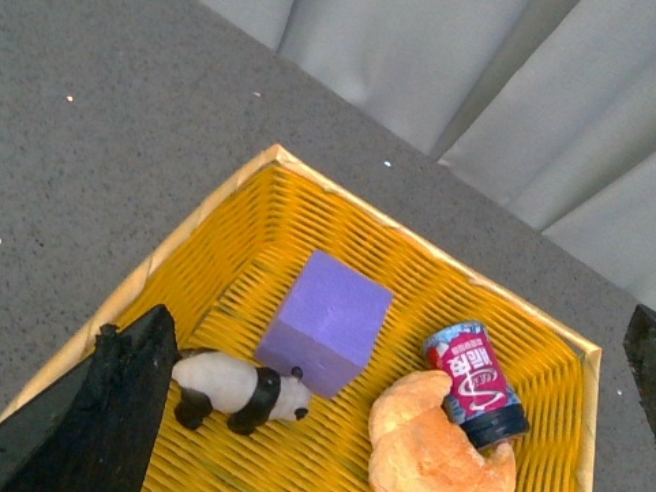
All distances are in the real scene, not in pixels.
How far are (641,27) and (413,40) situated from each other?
0.577 ft

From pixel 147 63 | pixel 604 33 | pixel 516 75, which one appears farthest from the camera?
pixel 147 63

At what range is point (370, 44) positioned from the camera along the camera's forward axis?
49.0cm

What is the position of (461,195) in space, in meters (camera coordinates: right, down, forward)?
(0.129, -0.049, 0.520)

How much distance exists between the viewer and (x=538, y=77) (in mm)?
417

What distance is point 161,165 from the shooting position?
1.374ft

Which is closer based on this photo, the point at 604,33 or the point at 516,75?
the point at 604,33

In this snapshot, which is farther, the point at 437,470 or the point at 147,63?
the point at 147,63

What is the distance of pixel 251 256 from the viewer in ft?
1.287

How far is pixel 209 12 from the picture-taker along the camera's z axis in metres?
0.539

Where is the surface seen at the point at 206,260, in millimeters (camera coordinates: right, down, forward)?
(-76, 9, 346)

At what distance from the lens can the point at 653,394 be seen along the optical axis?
0.297 feet

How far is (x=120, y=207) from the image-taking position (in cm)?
38.7

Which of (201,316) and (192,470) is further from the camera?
(201,316)

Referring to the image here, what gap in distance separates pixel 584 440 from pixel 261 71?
16.03 inches

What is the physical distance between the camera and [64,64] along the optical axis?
1.446 feet

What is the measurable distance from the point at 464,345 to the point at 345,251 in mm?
108

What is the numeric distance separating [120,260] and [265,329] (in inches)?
4.42

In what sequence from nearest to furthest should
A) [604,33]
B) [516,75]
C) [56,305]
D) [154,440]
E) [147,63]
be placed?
[154,440] < [56,305] < [604,33] < [516,75] < [147,63]

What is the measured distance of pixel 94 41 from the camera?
46.6 cm

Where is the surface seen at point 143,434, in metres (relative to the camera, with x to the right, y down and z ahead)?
(-0.029, 0.030, 0.089)

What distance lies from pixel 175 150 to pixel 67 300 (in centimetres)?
14.8

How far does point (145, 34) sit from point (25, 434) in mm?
490
